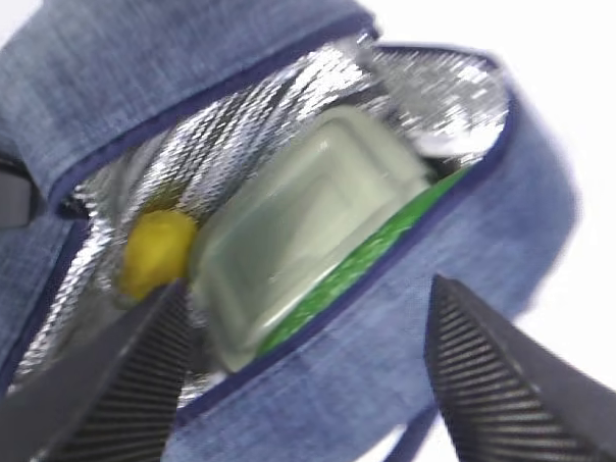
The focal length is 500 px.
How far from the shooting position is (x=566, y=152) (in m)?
0.260

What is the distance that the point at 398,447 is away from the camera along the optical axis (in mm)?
292

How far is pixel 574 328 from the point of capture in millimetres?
249

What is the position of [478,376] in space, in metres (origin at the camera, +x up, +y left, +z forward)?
(-0.026, -0.031, 0.092)

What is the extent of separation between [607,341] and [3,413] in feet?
0.828

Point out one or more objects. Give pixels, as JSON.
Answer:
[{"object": "pale-green-lidded lunch box", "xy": [298, 229]}, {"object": "lunch bag", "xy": [389, 341]}, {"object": "green cucumber", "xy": [373, 251]}, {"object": "yellow lemon", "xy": [155, 251]}]

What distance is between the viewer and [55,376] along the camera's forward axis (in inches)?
3.14

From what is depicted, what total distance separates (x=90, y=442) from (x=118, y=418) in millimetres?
11

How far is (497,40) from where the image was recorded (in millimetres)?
286

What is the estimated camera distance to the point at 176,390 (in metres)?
0.114

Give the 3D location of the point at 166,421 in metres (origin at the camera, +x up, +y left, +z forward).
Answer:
(-0.040, 0.030, 0.108)

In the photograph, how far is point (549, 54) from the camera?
0.269 m

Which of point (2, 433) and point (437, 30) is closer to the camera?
point (2, 433)

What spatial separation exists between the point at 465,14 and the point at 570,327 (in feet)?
0.616

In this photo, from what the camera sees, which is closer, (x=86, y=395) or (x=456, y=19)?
(x=86, y=395)

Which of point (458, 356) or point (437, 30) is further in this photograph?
point (437, 30)

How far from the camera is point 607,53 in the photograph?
0.253 m
